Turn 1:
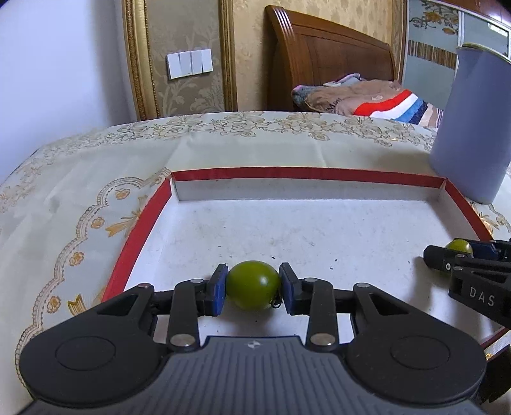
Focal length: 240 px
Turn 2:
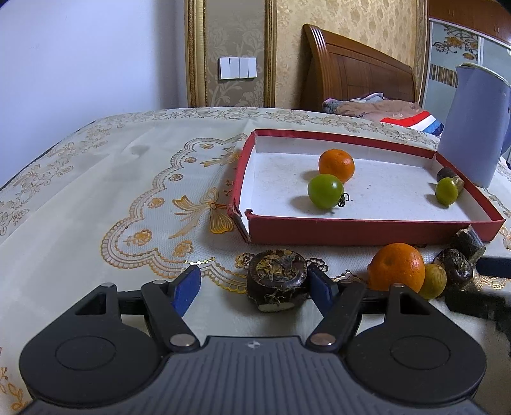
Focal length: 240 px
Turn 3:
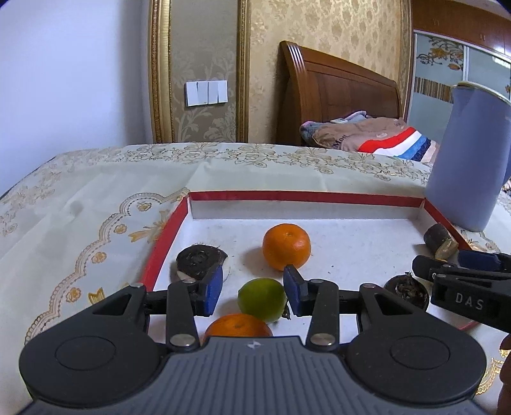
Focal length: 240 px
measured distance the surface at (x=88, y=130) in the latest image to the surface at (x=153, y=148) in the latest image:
372 millimetres
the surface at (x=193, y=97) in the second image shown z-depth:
761 millimetres
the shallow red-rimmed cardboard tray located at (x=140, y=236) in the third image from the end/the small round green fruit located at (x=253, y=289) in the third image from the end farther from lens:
the shallow red-rimmed cardboard tray
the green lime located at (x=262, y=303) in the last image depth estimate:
150 millimetres
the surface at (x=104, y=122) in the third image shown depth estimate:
654 millimetres
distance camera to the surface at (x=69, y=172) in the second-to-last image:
292 millimetres
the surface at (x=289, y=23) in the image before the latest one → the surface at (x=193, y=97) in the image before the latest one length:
625 millimetres
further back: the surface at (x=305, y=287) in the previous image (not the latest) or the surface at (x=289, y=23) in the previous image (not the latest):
the surface at (x=289, y=23) in the previous image (not the latest)
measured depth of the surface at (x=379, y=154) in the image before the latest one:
317 millimetres
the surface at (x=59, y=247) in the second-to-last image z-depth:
173 millimetres
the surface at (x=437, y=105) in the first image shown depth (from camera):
2240 millimetres
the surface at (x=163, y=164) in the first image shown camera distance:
305 millimetres
